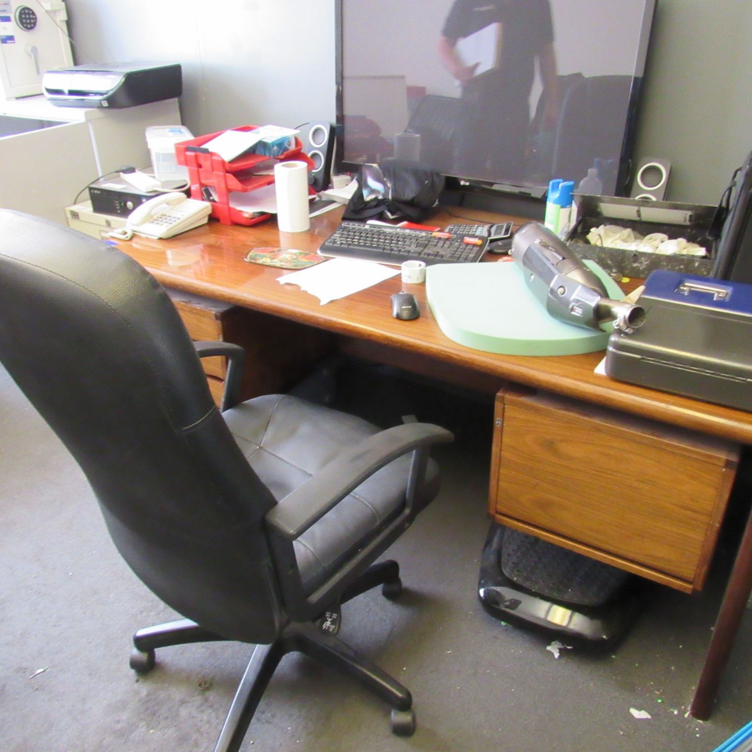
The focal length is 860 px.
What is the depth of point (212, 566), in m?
1.508
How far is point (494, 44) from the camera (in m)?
2.223
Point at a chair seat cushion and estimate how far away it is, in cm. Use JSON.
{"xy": [304, 454], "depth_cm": 189.6}
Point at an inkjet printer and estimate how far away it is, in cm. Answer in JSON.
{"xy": [112, 84], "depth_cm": 277.5}
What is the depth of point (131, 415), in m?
1.266
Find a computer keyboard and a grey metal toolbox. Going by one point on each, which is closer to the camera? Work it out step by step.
Computer keyboard: at (402, 244), depth ≈ 221.6 cm
Grey metal toolbox: at (707, 356), depth ≈ 154.1 cm
Compare the depths: 154.1 < 221.6
Answer: grey metal toolbox
